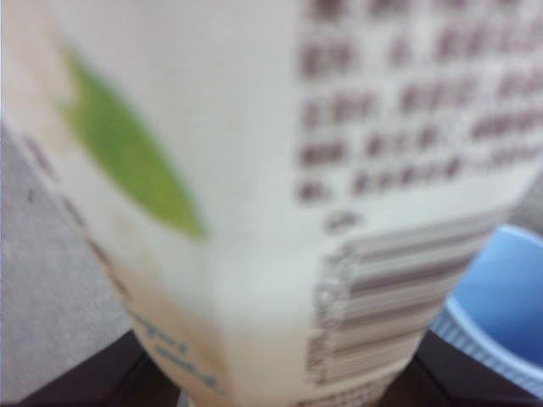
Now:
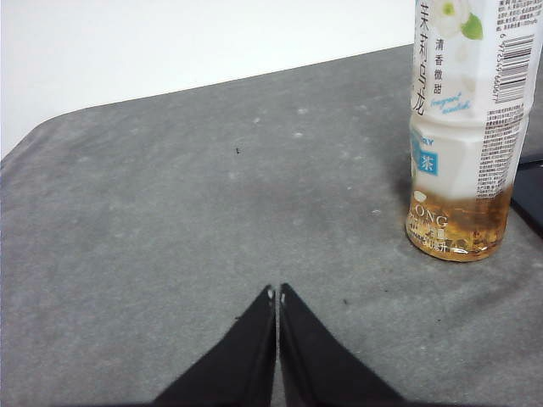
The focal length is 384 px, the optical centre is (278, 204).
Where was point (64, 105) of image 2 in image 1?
out of view
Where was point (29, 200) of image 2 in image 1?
out of view
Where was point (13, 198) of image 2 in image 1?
out of view
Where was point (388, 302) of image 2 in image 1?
out of view
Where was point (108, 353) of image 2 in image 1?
out of view
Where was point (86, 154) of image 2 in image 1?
out of view
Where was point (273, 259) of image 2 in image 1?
out of view
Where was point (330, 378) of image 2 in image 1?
on the gripper
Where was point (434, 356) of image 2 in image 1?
out of view
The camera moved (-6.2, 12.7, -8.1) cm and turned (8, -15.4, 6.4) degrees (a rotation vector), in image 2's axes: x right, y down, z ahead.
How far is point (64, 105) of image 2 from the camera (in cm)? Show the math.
Same point in image 1: out of view, so can't triangulate
Depth by eye ≈ 67.2 cm
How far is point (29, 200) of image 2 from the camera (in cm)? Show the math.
Same point in image 1: out of view, so can't triangulate
Depth by eye ≈ 43.6 cm
